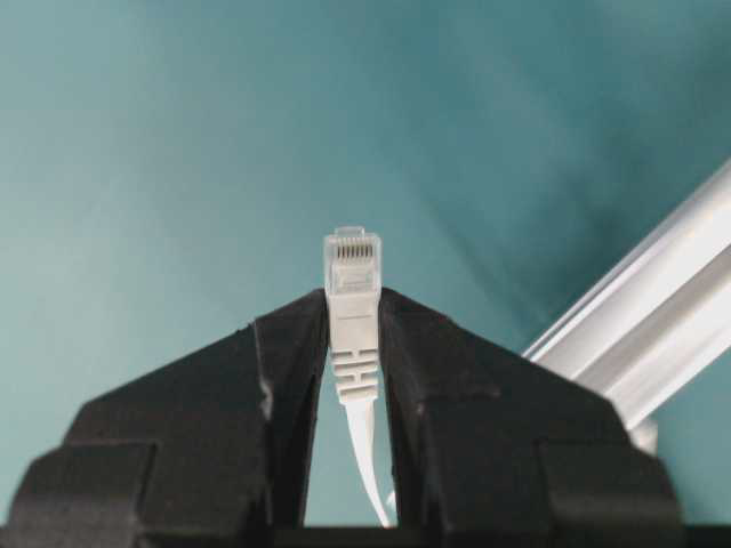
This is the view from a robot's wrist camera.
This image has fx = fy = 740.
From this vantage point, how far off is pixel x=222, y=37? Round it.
Around 23 cm.
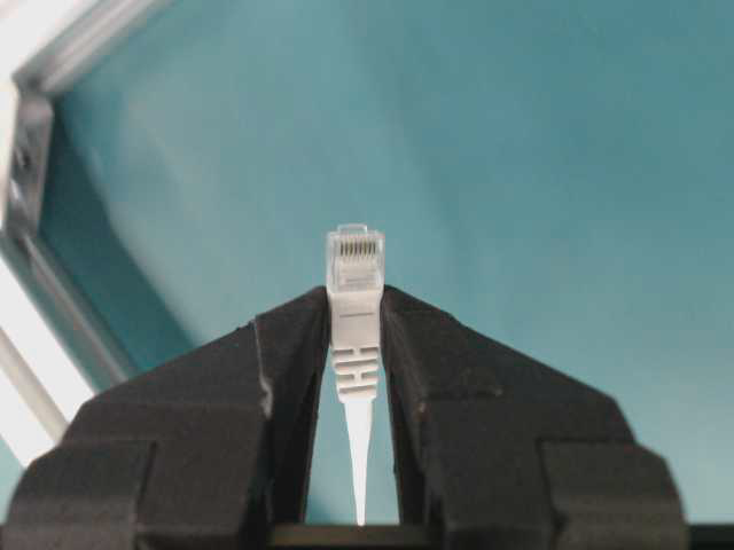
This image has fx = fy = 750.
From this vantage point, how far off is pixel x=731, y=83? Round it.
Around 21 cm.
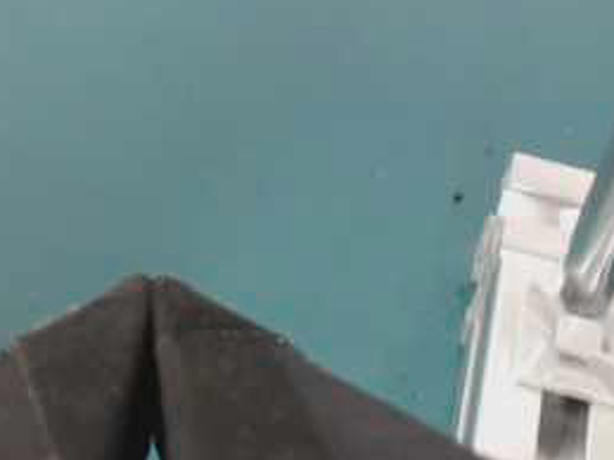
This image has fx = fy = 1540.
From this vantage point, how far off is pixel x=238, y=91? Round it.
Around 34 cm.
